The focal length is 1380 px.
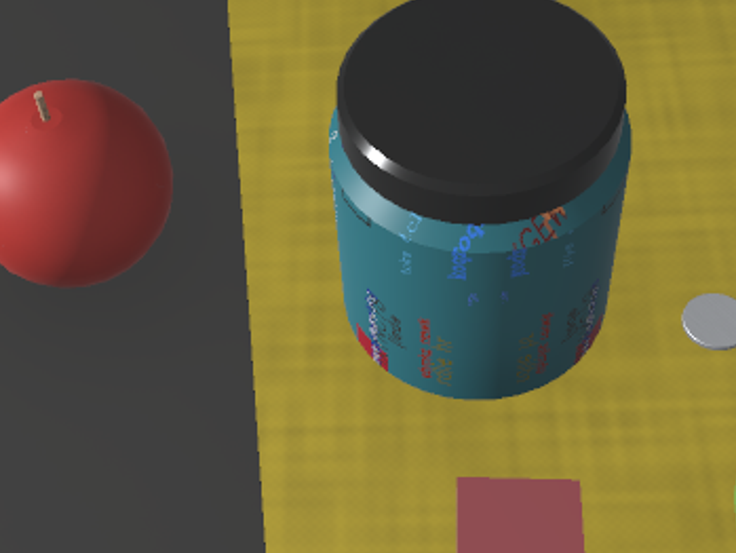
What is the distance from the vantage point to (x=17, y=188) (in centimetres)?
38.5

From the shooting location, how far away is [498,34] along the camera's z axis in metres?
0.352

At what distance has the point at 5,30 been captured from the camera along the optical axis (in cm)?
49.8

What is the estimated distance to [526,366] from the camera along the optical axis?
38.2 cm

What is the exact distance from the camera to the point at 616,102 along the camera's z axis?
0.337 meters

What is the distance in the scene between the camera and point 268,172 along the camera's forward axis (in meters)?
0.453
